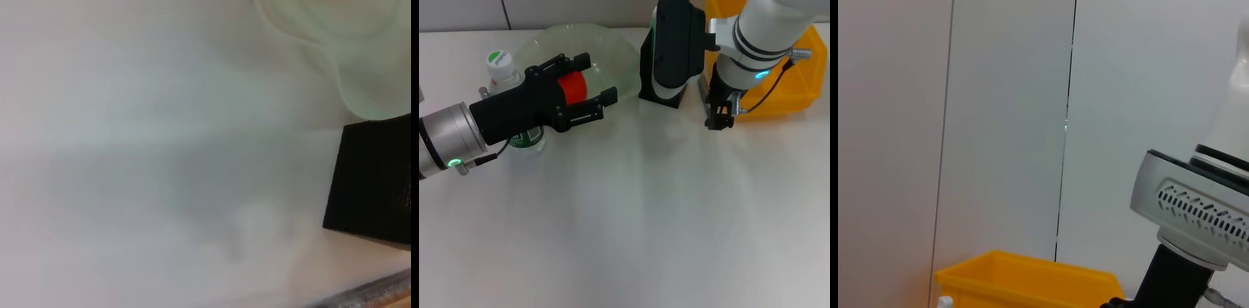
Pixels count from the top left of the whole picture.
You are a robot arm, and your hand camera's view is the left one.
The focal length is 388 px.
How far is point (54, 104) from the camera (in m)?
0.20
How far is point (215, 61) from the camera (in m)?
0.24
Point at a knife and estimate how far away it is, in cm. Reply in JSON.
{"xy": [376, 290], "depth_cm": 26.1}
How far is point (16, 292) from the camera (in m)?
0.19
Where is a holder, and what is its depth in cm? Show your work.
Position in the image: (373, 185)
Edges: (366, 121), (366, 240)
Size in the image = 240 - 121 = 119 px
True size ≈ 7.2 cm
Depth = focal length * true size / size in the image = 388 * 7.2 / 119 = 23.5 cm
